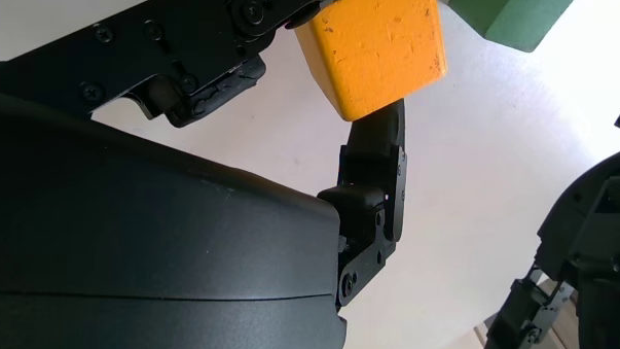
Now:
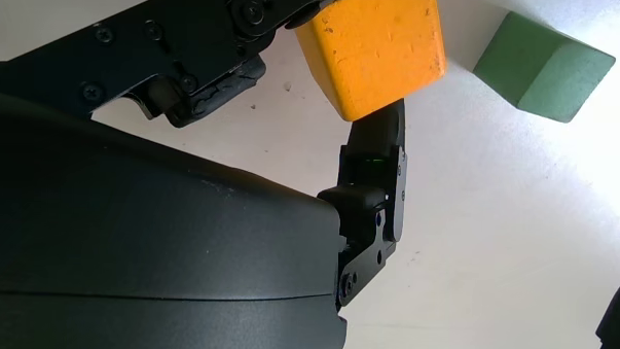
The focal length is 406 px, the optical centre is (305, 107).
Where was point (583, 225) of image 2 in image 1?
[546, 150]
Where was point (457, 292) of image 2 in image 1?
[429, 210]
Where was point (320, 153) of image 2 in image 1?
[303, 82]
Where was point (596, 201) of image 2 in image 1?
[559, 128]
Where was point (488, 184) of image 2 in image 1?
[460, 112]
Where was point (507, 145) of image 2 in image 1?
[479, 75]
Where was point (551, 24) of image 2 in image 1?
out of view
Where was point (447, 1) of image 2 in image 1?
out of view
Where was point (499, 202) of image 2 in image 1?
[470, 128]
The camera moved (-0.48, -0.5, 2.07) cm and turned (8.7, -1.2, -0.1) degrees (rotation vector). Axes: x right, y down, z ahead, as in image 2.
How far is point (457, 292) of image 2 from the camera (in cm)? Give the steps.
In image 1: (429, 210)
Lens distortion: small
Without the rotation = (429, 210) rotated by (-8.7, 1.2, 0.1) degrees = (445, 280)
Disparity in x = 445 - 457 = -12 px
Pixels from centre = 445 - 305 = 140 px
Depth = (focal length * move right - pixels from centre * move ahead) / disparity = (406 * (-0.48) - 140 * 2.07) / (-12) = (-194.88 - 289.8) / (-12) = -484.68 / (-12) = 40.4 cm
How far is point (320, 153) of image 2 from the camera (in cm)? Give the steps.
In image 1: (303, 82)
Lens distortion: small
Without the rotation = (303, 82) rotated by (-8.7, 1.2, 0.1) degrees = (312, 144)
Disparity in y = 144 - 153 = -9 px, too small to triangulate
Depth by eye: about 27.7 cm
